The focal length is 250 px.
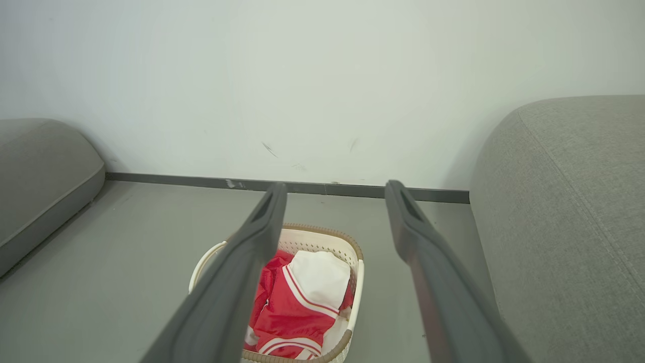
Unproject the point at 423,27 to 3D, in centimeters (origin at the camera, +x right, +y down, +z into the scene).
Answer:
(17.9, -26.9, 44.1)

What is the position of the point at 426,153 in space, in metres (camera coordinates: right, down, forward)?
(0.254, -0.062, 0.612)

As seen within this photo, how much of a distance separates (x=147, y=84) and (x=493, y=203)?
887 millimetres

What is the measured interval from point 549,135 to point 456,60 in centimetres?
21.6

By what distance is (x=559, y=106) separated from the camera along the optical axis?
0.363 m

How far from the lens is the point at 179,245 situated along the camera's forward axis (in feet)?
2.393

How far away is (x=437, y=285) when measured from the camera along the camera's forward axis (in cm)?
6.5

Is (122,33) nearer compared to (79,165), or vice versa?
(122,33)

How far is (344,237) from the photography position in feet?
1.569

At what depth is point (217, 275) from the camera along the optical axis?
0.067m

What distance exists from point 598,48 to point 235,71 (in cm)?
70.0

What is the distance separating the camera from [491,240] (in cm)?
41.0

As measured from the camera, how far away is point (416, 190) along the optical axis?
693 mm

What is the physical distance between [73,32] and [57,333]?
0.781m

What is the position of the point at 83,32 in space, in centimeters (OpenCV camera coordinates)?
(-64.3, -39.4, 63.1)

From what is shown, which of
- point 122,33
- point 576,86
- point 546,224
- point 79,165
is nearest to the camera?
point 546,224

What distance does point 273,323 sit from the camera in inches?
17.30

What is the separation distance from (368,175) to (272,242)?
2.089 feet

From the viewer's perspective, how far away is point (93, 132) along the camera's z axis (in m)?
0.904

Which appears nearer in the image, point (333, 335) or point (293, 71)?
point (333, 335)

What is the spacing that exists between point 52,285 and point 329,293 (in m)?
0.816

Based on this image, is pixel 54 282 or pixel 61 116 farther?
pixel 61 116

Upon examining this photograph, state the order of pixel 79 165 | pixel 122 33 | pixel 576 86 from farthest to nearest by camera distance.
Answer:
pixel 79 165 > pixel 122 33 > pixel 576 86
